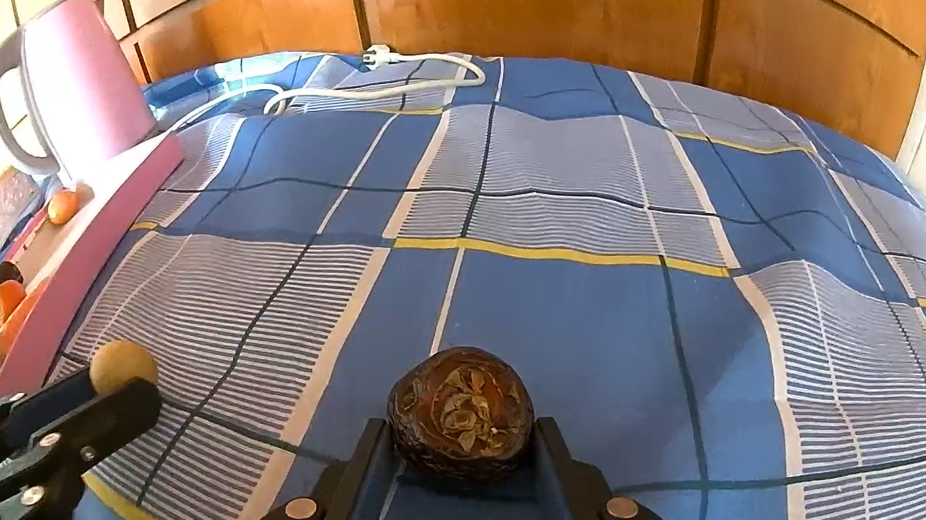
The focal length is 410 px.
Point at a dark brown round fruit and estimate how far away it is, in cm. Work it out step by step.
Pixel: (459, 415)
Endpoints: (388, 415), (533, 415)
Size in pixels = 533 - 388 = 145 px
True size ≈ 4.0 cm
Depth = focal length × true size / size in pixels = 410 × 4.0 / 145 = 11.3 cm
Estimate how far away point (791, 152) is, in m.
0.24
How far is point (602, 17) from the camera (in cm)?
33.2
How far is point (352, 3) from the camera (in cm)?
35.5
